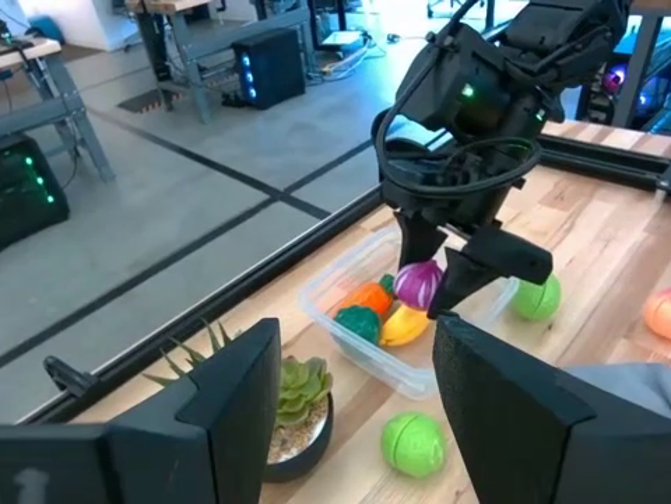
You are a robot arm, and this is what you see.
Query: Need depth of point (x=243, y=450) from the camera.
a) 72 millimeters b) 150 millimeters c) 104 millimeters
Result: a)
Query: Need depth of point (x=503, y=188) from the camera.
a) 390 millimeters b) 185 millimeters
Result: a)
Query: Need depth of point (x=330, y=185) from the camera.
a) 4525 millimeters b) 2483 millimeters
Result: b)
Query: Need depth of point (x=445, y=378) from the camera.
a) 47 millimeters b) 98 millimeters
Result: b)
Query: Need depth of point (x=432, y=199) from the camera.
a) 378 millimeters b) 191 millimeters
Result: a)
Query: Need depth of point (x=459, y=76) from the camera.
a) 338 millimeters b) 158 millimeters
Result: a)
